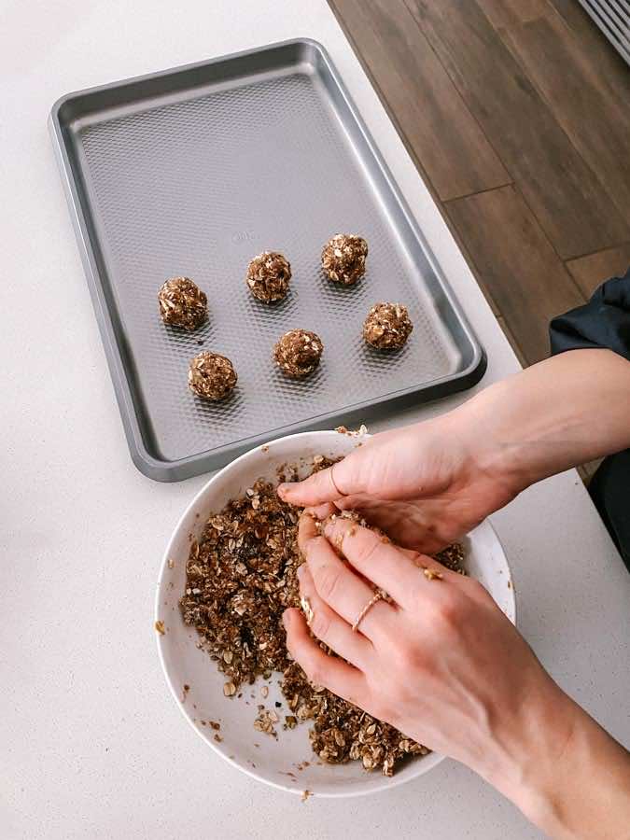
What is the distance between the camera and the round energy ball at [269, 276]? (Unit: centimeters)

97.2

What is the distance between the camera and the metal baking sheet at [237, 207]? (Unit: centimeters)

105.2

What is the distance between the camera and the white ceramic bowl at [245, 708]? (Unit: centimeters)

79.9

Looking at the round energy ball at [269, 276], how wide is it? (Unit: centimeters)

4.4

The metal baking sheet at [237, 207] — how wide is it in reality? (Unit: centimeters)

29.4

Before I do anything, I need to know how wide the white ceramic bowl at [245, 708] is. (Unit: centimeters)

24.4

